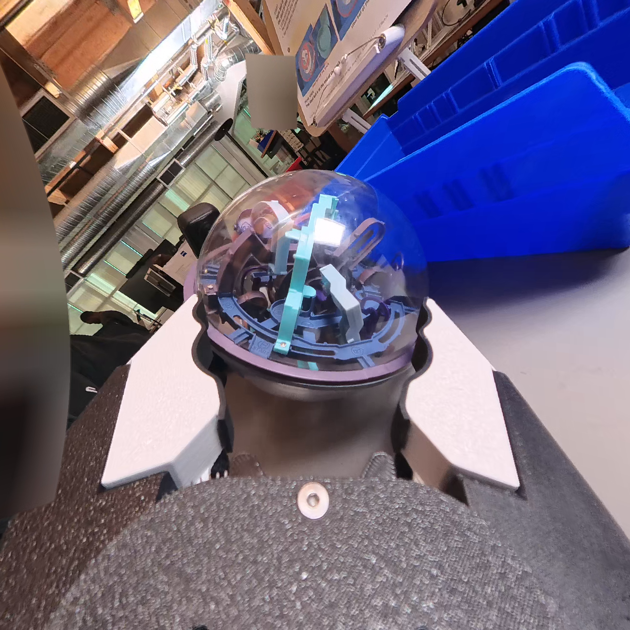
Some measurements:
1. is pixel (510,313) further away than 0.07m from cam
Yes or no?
Yes
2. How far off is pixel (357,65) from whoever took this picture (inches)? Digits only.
14.4
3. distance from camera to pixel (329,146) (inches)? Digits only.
131.1
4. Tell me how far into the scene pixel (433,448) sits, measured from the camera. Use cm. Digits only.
6.3
